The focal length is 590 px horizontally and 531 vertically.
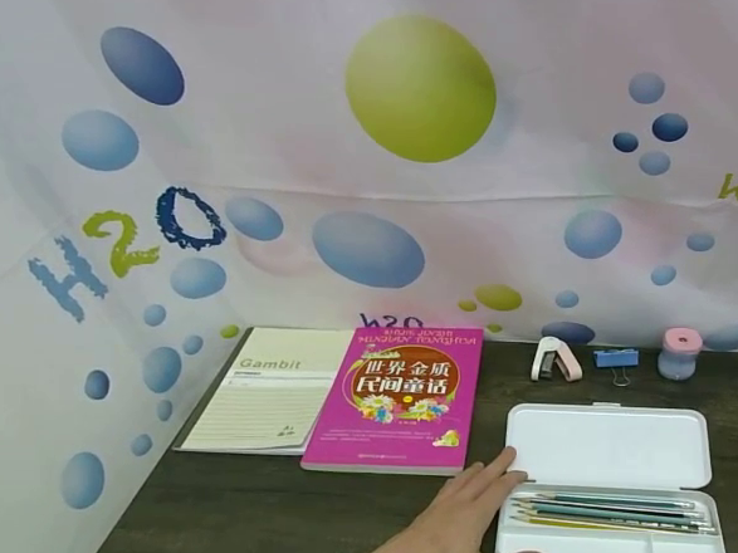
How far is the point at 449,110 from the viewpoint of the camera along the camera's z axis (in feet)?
1.715

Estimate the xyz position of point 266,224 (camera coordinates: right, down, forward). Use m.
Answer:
(-0.104, -0.059, 0.685)

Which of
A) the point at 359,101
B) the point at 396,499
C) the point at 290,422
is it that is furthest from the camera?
the point at 290,422

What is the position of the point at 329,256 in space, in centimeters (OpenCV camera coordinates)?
(-4.1, -2.4, 69.5)

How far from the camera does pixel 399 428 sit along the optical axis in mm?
630

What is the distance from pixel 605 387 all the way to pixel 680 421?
11.6 centimetres

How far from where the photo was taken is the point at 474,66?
490 mm

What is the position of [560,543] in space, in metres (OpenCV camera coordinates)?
(0.164, 0.262, 0.481)

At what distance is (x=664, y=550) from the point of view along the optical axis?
0.453m

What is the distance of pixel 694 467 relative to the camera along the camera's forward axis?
50.4 cm

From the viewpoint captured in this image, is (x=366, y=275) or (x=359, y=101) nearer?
(x=359, y=101)

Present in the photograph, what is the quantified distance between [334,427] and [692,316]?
1.396 feet

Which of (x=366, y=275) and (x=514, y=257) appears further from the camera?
(x=366, y=275)

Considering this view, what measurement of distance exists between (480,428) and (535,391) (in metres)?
0.084

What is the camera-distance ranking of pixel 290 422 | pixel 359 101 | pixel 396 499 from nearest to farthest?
pixel 359 101, pixel 396 499, pixel 290 422

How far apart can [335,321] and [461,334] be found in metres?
0.166

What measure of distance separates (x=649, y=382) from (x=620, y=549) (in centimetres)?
24.3

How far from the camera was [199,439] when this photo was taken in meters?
0.681

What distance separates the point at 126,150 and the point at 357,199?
0.217 meters

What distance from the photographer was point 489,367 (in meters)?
0.705

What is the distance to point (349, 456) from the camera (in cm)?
61.1

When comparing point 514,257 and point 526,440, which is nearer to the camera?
point 526,440

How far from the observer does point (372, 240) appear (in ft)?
2.166
